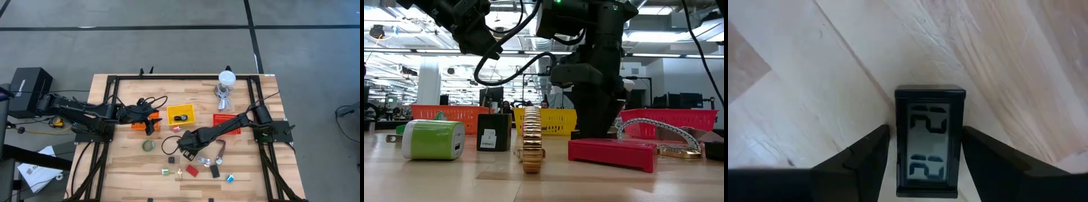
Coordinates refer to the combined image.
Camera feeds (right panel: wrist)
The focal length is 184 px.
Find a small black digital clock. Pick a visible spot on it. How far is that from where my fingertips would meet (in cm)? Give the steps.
Where the fingertips would meet: pixel (926, 133), depth ≈ 10.9 cm
Small black digital clock: pixel (930, 139), depth ≈ 10.0 cm
Forward = object depth - fingertip depth = 10.0 - 10.9 = -0.9 cm
Right of the fingertips ≈ 0.2 cm
Down from the fingertips ≈ 0.2 cm
Straight-line distance = sqrt(forward^2 + right^2 + down^2) = sqrt((-0.9)^2 + 0.2^2 + 0.2^2) = 0.9 cm
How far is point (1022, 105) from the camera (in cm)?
10.2
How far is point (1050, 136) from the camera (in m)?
0.106
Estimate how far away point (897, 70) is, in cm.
9.8
